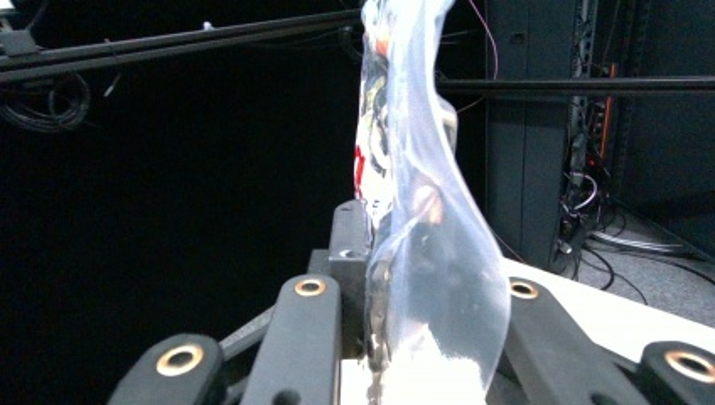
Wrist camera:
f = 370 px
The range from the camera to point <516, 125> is one hundred twenty-one centimetres.
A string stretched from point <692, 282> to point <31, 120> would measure one hundred ninety-eight centimetres.
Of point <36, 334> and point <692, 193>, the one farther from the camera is point <692, 193>.
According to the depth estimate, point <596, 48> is one hundred forty-five centimetres from the camera.
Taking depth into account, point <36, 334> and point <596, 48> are one hundred ninety-seven centimetres apart.
